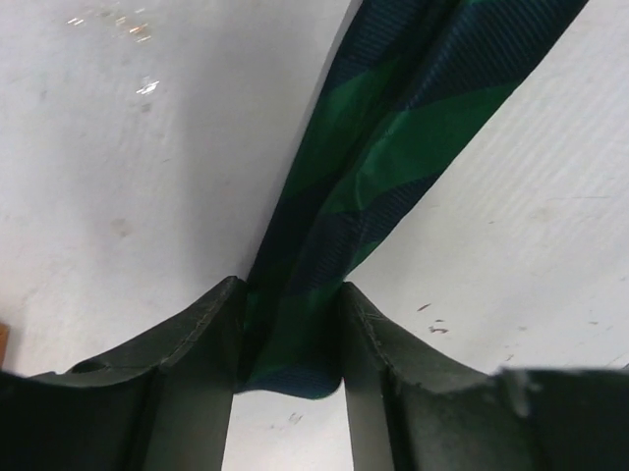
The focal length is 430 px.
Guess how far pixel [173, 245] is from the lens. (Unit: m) Close to 0.144m.
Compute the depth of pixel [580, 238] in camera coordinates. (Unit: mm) It's 161mm away.
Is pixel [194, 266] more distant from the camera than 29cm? Nope.
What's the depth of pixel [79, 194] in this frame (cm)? That's 12.9cm.
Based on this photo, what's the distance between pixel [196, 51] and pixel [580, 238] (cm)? ~14.9cm
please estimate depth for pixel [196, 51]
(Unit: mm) Looks like 111mm.
